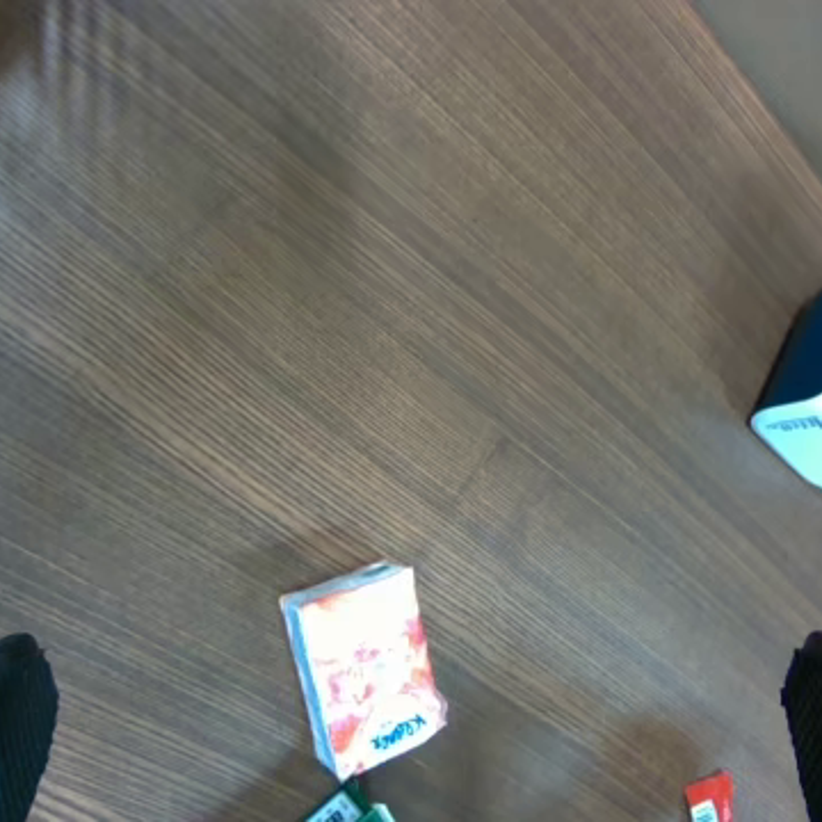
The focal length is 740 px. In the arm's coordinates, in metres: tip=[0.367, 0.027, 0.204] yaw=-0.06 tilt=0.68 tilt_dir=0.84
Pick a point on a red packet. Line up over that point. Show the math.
Red packet: at (708, 791)
Spot straight below the gripper: (168, 526)
Gap right in the picture: about 0.296 m
Gap up in the picture: about -0.159 m
Picture right, in the arm's axes = (cos(yaw), sin(yaw)) = (cos(-0.06), sin(-0.06)) = (0.998, -0.060)
Picture up, in the arm's axes = (-sin(yaw), cos(yaw)) = (0.060, 0.998)
Move = gap right * picture right + gap up * picture up = 0.296 * (0.998, -0.060) + (-0.159) * (0.060, 0.998) = (0.286, -0.176) m
Target = tip + move = (0.367, 0.027) + (0.286, -0.176) = (0.653, -0.149) m
Length of the move = sqrt(0.286^2 + (-0.176)^2) = 0.336 m
Lined up before moving (within 0.02 m)? 0.336 >= 0.02, so no
